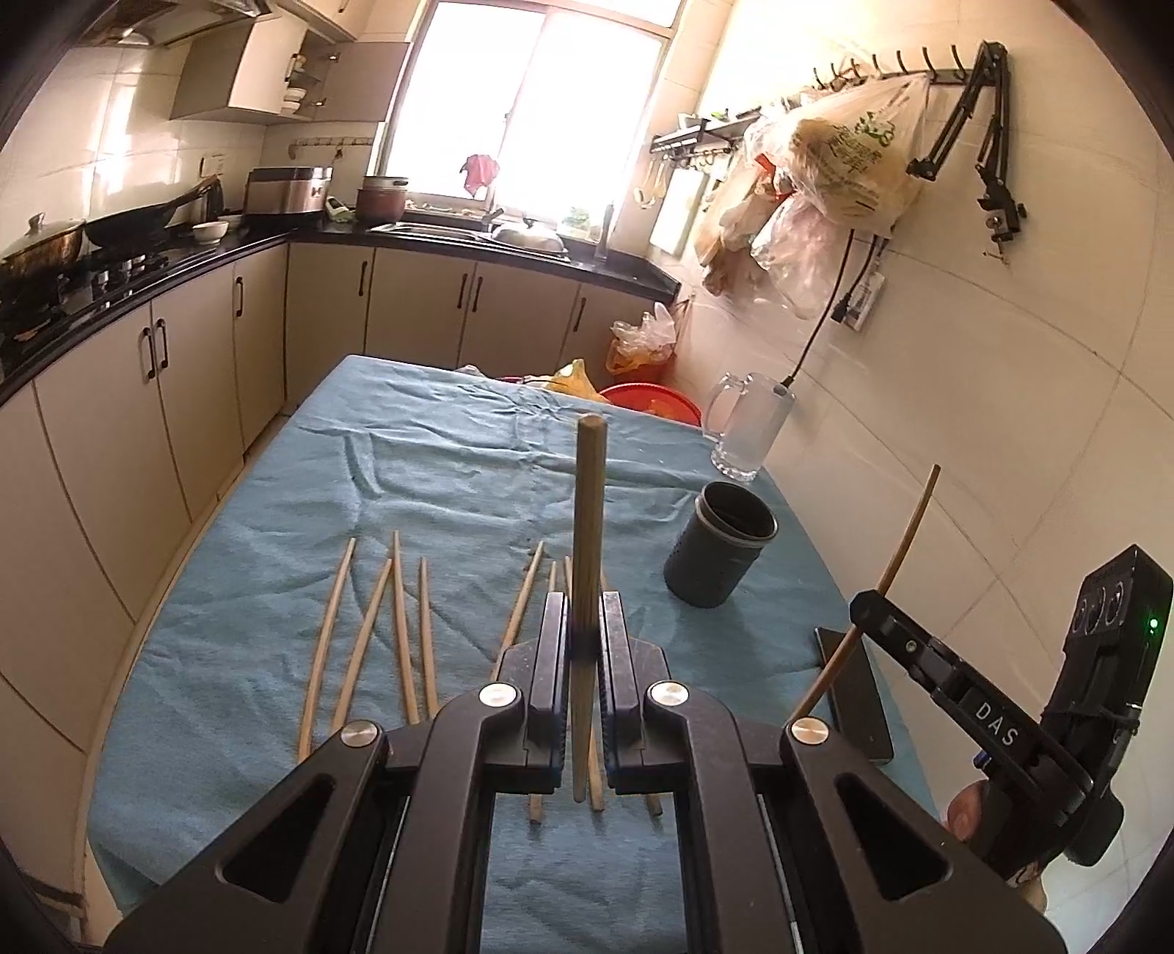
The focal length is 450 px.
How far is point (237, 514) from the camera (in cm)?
32.6
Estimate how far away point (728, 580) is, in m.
0.405
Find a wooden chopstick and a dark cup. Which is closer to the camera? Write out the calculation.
Wooden chopstick: at (344, 564), depth ≈ 33.4 cm
Dark cup: at (703, 577), depth ≈ 40.6 cm
Comparison: 33.4 < 40.6
Answer: wooden chopstick
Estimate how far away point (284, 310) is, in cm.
133.3
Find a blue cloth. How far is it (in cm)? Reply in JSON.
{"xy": [454, 461], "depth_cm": 49.6}
